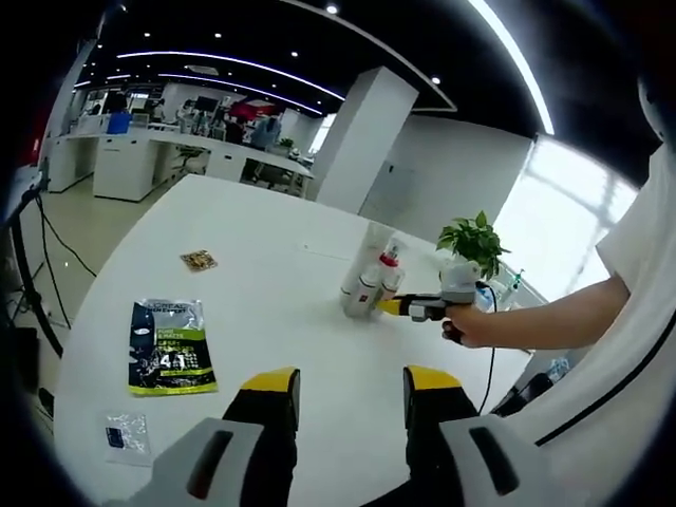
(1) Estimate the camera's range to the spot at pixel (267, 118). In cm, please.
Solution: Approx. 332.8 centimetres.
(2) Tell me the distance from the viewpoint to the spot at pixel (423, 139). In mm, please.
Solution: Approx. 3026 millimetres.
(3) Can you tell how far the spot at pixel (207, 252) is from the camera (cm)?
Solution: Approx. 39.4 centimetres.
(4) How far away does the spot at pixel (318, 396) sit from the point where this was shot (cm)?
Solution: Approx. 25.2 centimetres.
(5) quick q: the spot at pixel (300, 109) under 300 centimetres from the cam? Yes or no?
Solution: No.
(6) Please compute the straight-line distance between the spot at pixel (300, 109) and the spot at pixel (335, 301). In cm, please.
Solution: Approx. 621.4 centimetres.
